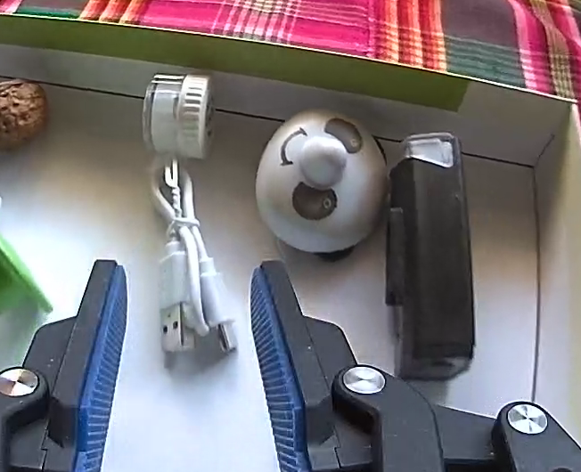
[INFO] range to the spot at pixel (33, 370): 0.08 m
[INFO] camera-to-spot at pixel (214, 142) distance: 0.18 m
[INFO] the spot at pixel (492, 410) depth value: 0.15 m
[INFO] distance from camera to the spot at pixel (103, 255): 0.16 m
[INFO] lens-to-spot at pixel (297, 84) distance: 0.17 m
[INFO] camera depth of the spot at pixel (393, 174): 0.16 m
